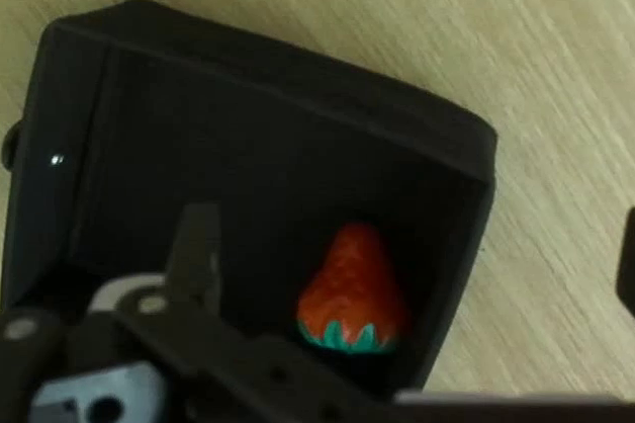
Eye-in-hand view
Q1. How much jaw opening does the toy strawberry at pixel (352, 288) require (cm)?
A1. 4.3 centimetres.

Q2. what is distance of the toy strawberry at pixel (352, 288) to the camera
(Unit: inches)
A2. 11.9 inches.

